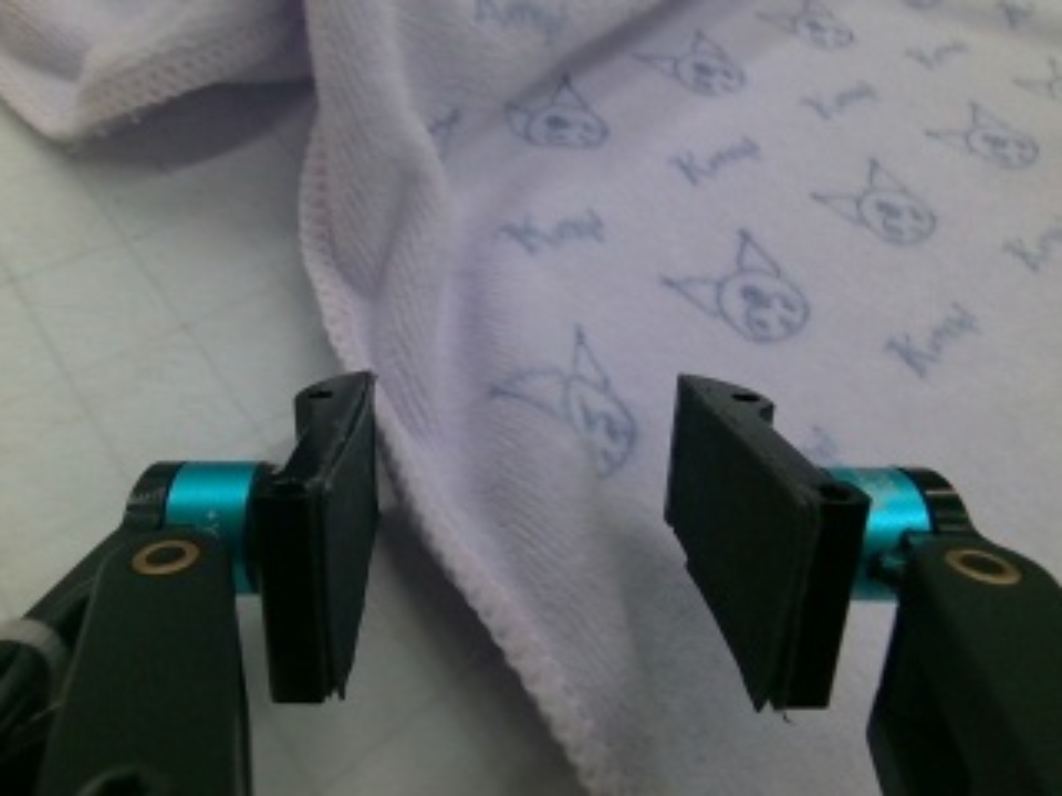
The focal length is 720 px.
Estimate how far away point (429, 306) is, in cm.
11.1
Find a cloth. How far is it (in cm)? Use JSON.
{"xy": [804, 200], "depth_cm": 16.9}
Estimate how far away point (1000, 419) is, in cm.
14.3
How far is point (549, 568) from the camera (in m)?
0.091
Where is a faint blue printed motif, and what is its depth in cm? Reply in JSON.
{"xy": [575, 396], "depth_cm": 10.9}
